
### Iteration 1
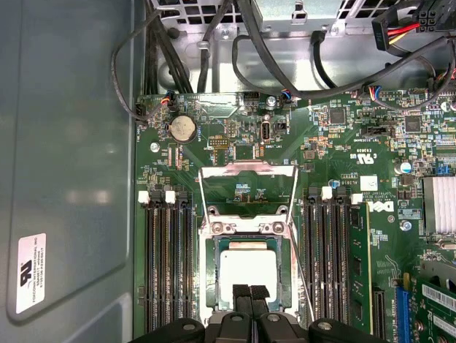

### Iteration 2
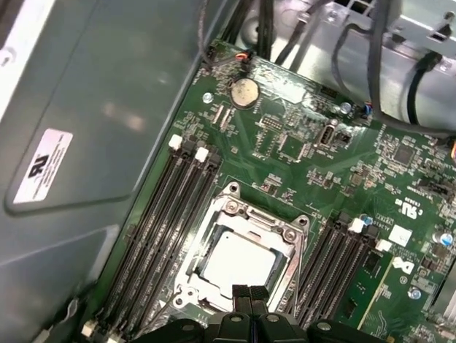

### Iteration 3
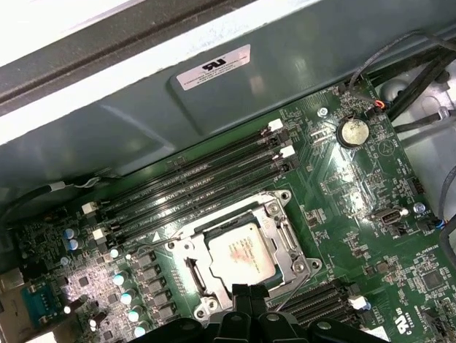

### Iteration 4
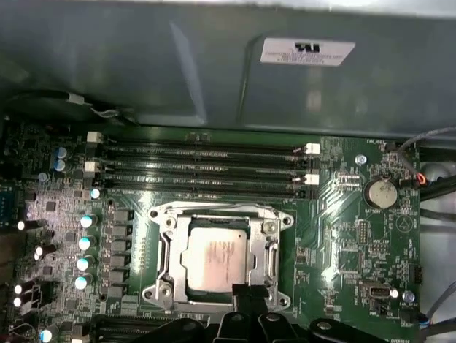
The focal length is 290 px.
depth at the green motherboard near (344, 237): 8.0 inches.
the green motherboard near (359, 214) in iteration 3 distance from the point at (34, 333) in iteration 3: 10.0 inches.
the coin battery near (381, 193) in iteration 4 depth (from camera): 7.9 inches.
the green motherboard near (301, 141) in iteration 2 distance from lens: 8.3 inches.
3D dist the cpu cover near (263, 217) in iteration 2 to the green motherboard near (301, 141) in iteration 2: 2.4 inches.
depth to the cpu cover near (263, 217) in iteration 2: 8.1 inches.
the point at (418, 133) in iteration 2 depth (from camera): 8.1 inches.
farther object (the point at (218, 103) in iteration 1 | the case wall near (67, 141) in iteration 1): The point at (218, 103) in iteration 1.
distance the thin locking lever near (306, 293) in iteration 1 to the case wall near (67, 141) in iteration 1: 7.6 inches.
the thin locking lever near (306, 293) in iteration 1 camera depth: 8.5 inches.
